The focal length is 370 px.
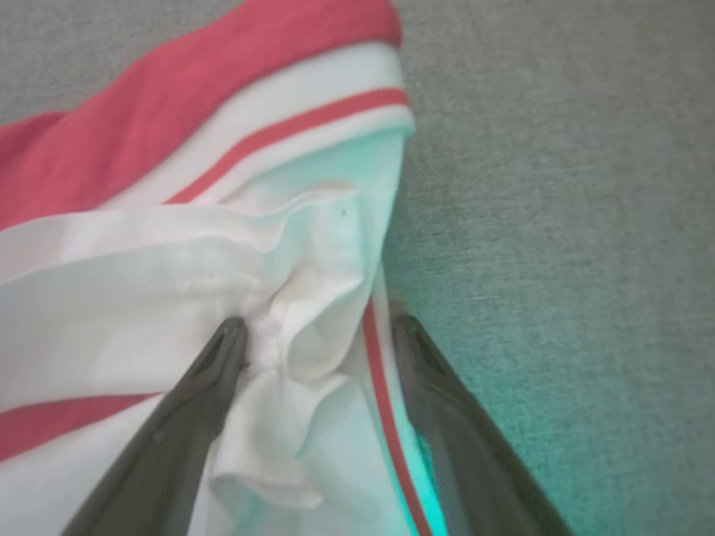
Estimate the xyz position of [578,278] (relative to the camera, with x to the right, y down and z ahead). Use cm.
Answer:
(6.0, 0.3, 10.7)

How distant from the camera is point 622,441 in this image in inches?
3.87

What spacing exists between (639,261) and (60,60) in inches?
7.78

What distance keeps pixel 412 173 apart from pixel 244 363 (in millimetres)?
72

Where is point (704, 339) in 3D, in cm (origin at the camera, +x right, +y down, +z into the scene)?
(9.3, 1.9, 10.5)

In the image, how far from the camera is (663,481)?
0.097m

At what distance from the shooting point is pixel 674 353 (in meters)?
0.104

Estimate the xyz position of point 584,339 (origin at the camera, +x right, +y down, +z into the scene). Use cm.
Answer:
(6.0, 1.9, 10.3)

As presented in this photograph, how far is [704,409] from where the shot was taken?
0.101m

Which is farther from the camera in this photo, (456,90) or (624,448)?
(456,90)

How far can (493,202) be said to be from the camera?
4.38 inches

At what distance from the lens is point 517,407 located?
0.099 meters

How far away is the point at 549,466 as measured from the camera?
0.316ft

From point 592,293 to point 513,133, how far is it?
1.99 inches

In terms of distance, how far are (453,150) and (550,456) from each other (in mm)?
88

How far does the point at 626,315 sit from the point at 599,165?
4.3 centimetres

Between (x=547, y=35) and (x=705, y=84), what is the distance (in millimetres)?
50

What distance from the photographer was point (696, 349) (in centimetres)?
10.4

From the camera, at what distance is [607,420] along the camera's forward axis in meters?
0.099

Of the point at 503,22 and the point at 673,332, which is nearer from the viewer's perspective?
the point at 673,332
